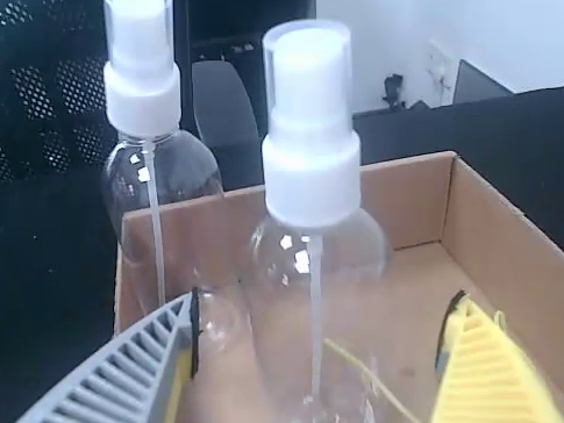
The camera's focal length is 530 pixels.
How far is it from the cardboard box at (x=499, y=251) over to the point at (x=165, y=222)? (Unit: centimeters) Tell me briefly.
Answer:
Roughly 14.5 centimetres.
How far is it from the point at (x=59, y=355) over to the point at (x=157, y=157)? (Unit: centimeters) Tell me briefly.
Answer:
Roughly 13.1 centimetres.
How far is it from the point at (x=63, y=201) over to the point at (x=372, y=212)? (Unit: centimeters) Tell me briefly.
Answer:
Roughly 21.9 centimetres.
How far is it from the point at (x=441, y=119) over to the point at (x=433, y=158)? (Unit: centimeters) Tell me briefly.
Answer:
Roughly 16.8 centimetres.
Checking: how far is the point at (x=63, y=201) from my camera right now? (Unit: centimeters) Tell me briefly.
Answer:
The depth is 35.8 centimetres.
